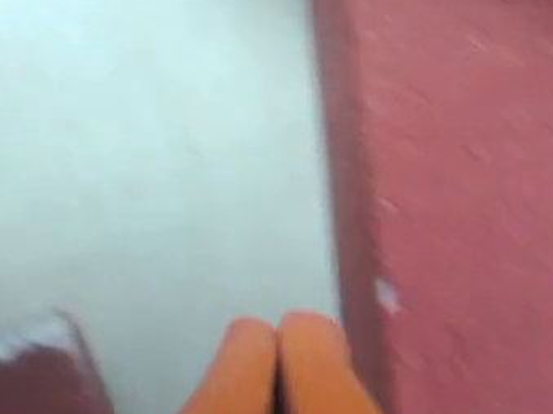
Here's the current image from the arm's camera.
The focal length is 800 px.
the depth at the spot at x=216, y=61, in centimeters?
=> 22.9 centimeters
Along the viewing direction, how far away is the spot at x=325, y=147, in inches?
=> 9.1 inches
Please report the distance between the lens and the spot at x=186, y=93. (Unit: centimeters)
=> 22.7 centimeters
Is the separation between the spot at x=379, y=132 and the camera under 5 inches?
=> no
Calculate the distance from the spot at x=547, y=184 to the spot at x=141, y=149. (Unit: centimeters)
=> 10.8 centimeters
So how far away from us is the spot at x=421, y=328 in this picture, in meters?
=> 0.178 meters
